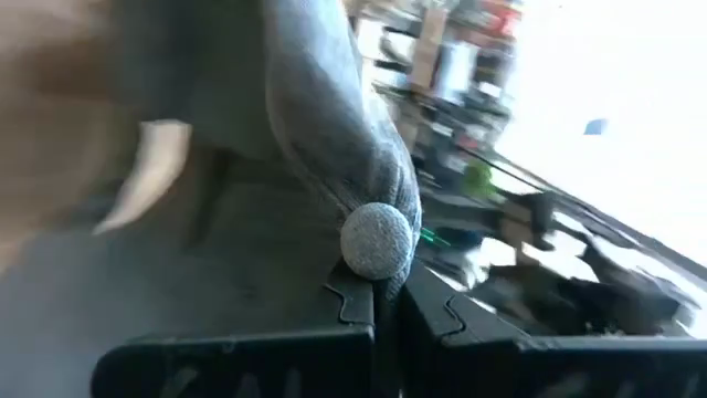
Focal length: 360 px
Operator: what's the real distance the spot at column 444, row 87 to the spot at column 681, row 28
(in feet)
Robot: 9.3 ft
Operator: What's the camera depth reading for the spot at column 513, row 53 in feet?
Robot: 11.9 ft
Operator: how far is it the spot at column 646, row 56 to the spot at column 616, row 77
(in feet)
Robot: 0.8 ft
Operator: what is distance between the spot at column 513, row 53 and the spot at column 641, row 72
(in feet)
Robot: 3.6 ft
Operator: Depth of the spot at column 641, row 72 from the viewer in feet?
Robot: 10.2 ft
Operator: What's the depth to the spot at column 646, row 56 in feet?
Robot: 10.2 ft
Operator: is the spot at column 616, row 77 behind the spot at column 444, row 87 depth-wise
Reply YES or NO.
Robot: YES
